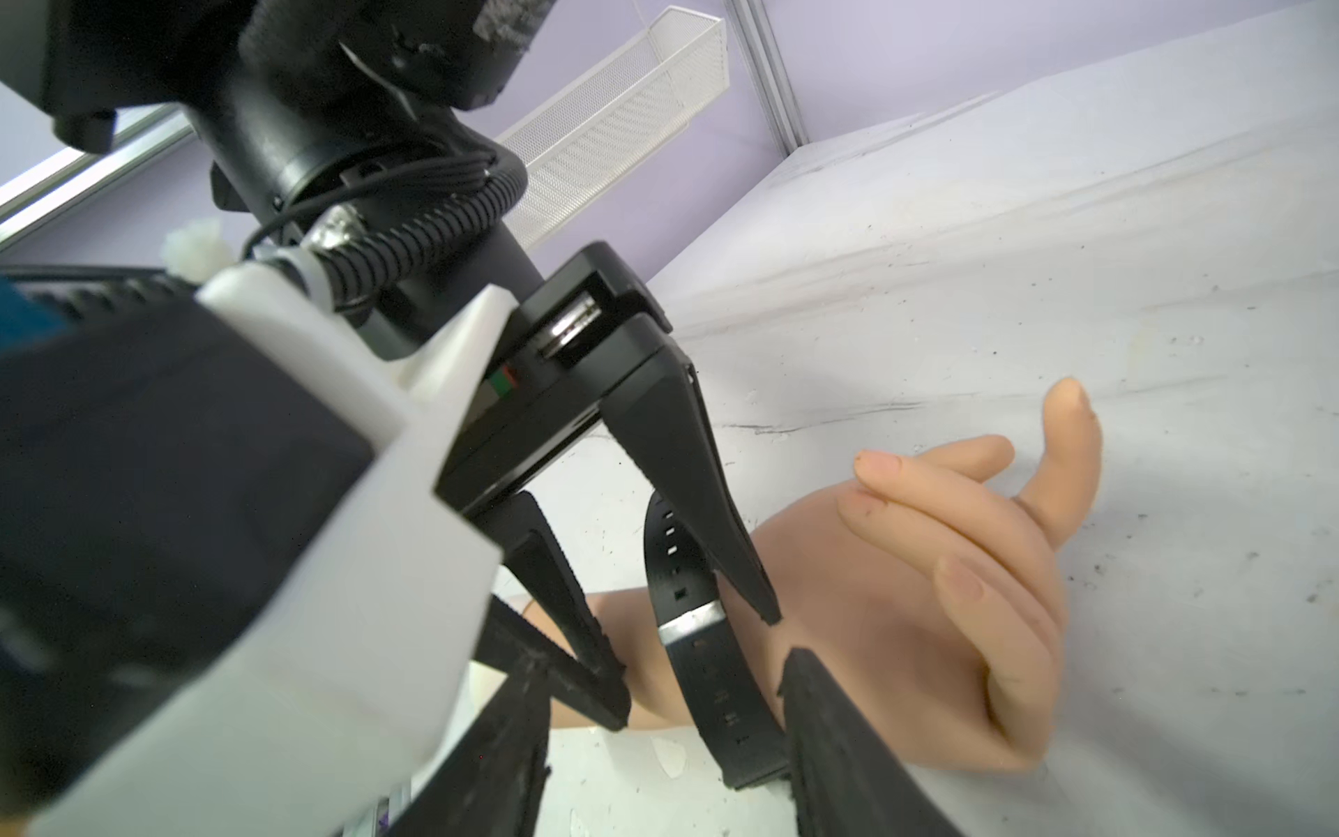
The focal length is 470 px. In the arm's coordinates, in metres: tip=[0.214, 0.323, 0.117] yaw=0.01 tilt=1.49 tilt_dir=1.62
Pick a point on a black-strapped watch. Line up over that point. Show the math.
Black-strapped watch: at (732, 716)
Spot straight below the gripper: (664, 677)
Gap right in the image ≈ -0.006 m, after correcting for the viewing angle (in raw pixels, the point is right of the landing spot)
Gap up in the image ≈ 0.017 m, after correcting for the viewing angle (in raw pixels, the point is below the landing spot)
Image right, in the arm's axes = (cos(yaw), sin(yaw)) = (cos(0.01), sin(0.01)) = (1.000, 0.010)
Image up, in the arm's axes = (-sin(yaw), cos(yaw)) = (-0.010, 1.000)
Move = gap right × image right + gap up × image up = -0.006 × (1.000, 0.010) + 0.017 × (-0.010, 1.000) = (-0.006, 0.017) m
Target = tip + move = (0.214, 0.323) + (-0.006, 0.017) = (0.208, 0.340) m
Length of the move = √((-0.006)² + 0.017²) = 0.018 m
Lined up already (within 0.02 m)? 0.018 < 0.02, so yes
